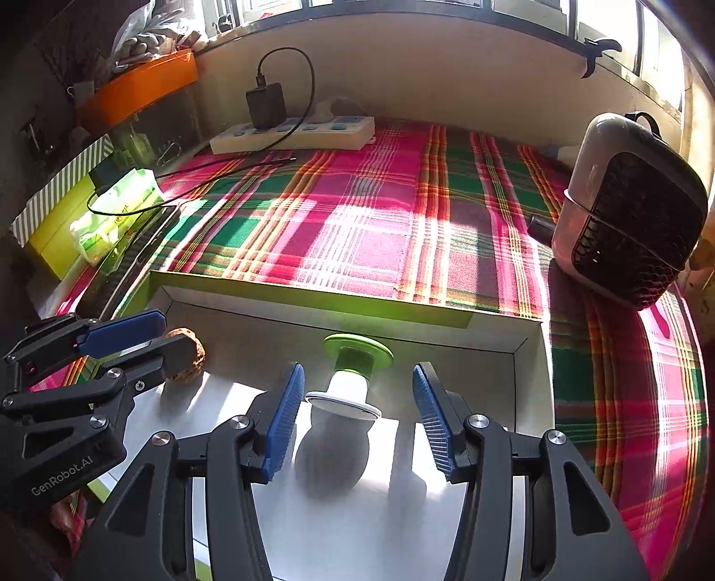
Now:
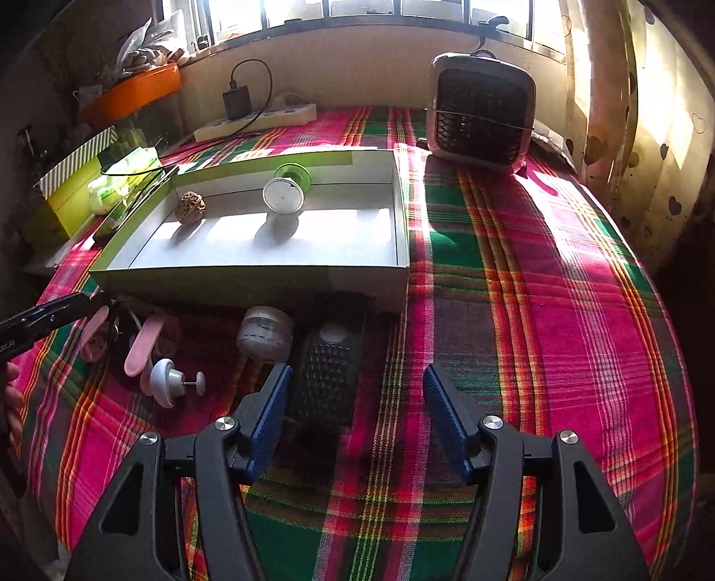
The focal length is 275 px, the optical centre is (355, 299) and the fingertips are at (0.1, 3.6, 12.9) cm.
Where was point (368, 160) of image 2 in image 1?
[491, 326]
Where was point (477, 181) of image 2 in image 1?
[608, 336]
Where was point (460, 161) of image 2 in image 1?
[589, 286]
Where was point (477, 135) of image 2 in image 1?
[626, 265]
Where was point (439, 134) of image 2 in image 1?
[579, 247]
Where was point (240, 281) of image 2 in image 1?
out of view
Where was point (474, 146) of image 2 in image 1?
[615, 276]
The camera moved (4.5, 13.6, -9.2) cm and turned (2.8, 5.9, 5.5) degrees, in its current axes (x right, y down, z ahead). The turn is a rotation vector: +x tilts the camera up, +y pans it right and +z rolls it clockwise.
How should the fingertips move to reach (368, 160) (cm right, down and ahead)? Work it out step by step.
Same point in image 1: (491, 326)
Lens distortion: too large to triangulate
Estimated depth ≈ 22.0 cm
Right of the camera ≈ 1.1 cm
Down from the camera ≈ -12.3 cm
Offset = (right, down, depth) − fingertips = (1.1, -12.3, 22.0) − (0.1, 3.6, 12.9) = (1.0, -15.9, 9.1) cm
Between the fingers? no
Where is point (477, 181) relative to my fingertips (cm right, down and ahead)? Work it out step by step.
Same point in image 1: (608, 336)
Lens distortion: too large to triangulate
Estimated depth ≈ 24.7 cm
Right of the camera ≈ 12.7 cm
Down from the camera ≈ -12.3 cm
Offset = (right, down, depth) − fingertips = (12.7, -12.3, 24.7) − (0.1, 3.6, 12.9) = (12.6, -15.9, 11.8) cm
Between the fingers? no
